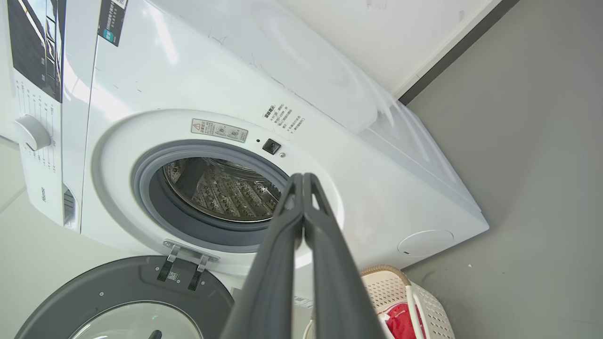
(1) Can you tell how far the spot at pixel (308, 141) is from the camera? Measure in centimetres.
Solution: Its depth is about 32.6 centimetres.
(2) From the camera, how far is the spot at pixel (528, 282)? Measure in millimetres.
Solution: About 383 millimetres.
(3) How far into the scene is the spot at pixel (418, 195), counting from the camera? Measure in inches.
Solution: Around 15.5 inches.
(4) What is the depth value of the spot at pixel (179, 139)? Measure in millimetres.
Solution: Estimated at 359 millimetres.
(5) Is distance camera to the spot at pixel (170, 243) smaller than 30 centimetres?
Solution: No
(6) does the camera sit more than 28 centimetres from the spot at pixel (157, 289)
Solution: Yes
